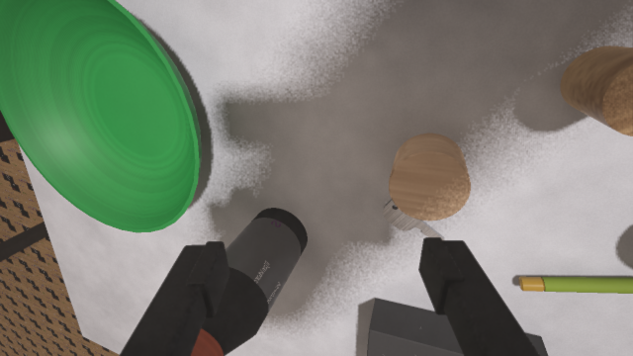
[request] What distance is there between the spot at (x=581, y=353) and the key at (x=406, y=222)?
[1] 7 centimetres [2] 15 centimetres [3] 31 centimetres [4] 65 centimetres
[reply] 2
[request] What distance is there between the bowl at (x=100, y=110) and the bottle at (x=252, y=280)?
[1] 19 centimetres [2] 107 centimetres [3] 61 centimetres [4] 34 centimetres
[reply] 1
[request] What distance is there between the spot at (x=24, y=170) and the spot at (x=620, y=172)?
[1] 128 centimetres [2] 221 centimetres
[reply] 2
